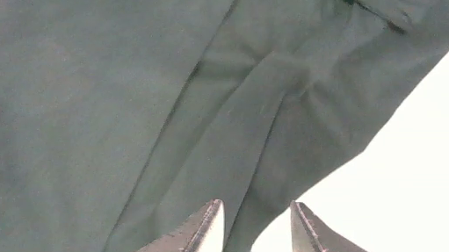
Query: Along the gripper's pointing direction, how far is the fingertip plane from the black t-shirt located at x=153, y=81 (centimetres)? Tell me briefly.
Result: 11.7 centimeters from the fingertips.
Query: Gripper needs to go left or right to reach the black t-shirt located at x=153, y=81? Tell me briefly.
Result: Looks like left.
